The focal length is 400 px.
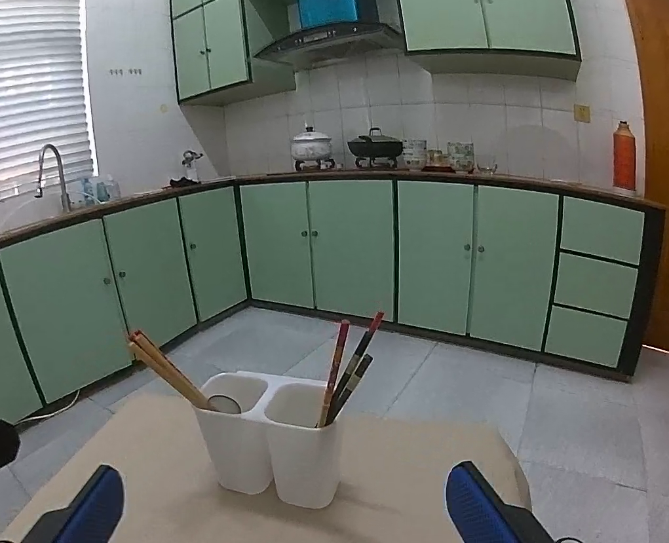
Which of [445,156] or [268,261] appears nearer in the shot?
[445,156]

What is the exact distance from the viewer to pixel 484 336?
5.587 feet

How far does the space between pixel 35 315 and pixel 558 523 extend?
1861mm

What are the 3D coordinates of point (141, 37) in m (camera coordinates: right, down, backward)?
(-1.118, -1.555, -2.017)

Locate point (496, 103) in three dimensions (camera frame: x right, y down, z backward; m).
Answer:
(0.857, -0.910, -1.874)

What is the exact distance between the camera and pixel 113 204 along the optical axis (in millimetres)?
1503

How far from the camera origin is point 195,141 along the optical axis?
2517 mm

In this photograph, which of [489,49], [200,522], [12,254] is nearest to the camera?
[200,522]

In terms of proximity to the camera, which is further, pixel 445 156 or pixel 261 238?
pixel 261 238

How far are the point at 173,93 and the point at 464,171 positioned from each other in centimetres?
185.3

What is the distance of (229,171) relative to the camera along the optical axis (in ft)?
9.29

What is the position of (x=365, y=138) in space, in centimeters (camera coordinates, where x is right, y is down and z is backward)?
(16.4, -65.7, -190.6)

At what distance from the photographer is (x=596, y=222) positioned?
1.33 metres

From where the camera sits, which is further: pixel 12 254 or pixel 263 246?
pixel 263 246

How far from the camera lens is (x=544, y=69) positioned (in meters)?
1.54

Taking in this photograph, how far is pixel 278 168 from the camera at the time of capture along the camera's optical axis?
104.18 inches

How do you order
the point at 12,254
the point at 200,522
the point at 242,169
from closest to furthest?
the point at 200,522 < the point at 12,254 < the point at 242,169

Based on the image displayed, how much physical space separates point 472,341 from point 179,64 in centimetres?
236.4

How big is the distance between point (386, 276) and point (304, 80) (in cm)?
140.9

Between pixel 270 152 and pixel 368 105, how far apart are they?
30.22 inches

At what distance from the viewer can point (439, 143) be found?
209.2 cm

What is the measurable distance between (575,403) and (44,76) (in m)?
2.88

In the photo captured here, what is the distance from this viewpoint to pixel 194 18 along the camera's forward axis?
2.08m
